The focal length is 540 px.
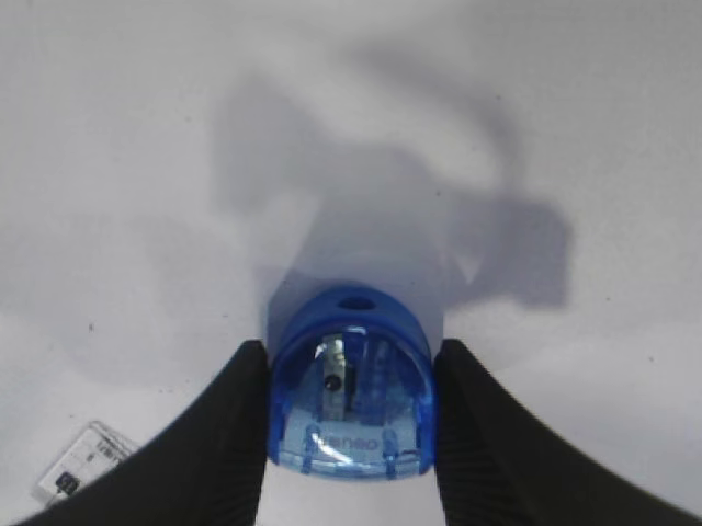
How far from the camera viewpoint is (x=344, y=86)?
11.2cm

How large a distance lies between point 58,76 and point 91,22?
1.3 centimetres

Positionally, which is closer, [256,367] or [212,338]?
[256,367]

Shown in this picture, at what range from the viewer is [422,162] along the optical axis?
11.6 centimetres

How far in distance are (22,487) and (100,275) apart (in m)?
0.066

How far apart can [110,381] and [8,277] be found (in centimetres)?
3.4

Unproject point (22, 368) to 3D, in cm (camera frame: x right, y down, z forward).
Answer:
(-8.1, 3.1, 13.3)

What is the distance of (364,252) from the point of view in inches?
4.81

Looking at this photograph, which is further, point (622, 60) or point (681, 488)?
point (681, 488)

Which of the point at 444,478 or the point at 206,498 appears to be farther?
the point at 444,478

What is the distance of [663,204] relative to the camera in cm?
11.7

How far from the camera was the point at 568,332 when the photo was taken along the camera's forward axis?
126 millimetres

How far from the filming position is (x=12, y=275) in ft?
0.414

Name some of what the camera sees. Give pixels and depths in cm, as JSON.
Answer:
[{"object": "sharpener", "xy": [351, 384], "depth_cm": 11.5}]

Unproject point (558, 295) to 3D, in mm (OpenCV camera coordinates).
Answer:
(47, 12, 124)

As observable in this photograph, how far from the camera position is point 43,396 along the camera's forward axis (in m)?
0.135

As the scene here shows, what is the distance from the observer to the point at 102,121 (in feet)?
0.380

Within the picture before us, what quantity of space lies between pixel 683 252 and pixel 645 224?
0.037ft
